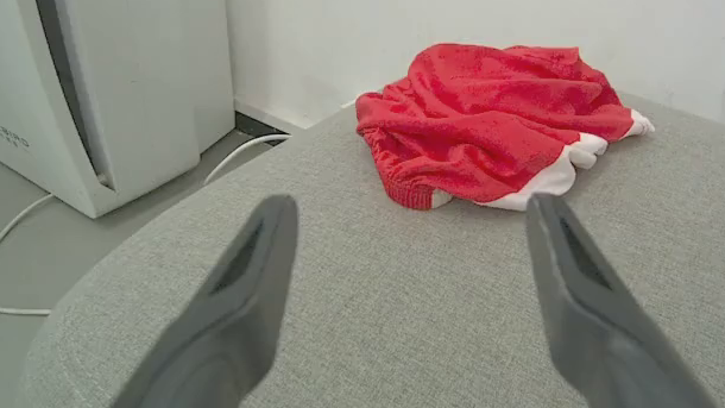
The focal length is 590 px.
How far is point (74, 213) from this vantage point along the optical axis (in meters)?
0.99

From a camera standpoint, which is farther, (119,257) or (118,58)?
(118,58)

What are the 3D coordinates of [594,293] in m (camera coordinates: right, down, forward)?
(0.031, 0.012, 0.078)

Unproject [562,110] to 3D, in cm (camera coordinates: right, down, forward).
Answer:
(14.2, -6.6, 40.3)

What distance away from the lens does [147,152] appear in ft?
3.16

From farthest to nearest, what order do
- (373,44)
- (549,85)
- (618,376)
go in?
(373,44) > (549,85) > (618,376)

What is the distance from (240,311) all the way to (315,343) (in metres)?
0.23

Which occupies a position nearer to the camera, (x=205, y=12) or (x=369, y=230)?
(x=369, y=230)

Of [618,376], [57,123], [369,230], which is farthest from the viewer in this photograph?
[57,123]

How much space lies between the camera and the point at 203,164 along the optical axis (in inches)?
42.88

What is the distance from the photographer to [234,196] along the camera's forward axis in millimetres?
404

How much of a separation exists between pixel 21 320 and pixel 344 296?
66.5cm

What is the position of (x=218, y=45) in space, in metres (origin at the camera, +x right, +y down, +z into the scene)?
(-0.255, -0.279, 1.044)

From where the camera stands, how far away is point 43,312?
0.82m

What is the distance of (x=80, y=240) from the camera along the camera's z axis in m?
0.94

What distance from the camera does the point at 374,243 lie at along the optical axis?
348 mm

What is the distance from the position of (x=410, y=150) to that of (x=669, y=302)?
0.18 metres

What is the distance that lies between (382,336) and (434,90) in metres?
0.18

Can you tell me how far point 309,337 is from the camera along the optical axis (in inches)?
11.95

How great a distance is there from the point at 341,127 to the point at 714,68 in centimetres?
45.0

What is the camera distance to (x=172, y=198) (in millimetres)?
1011

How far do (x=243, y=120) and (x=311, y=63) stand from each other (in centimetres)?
25.6

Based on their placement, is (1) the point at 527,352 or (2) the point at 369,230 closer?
(1) the point at 527,352
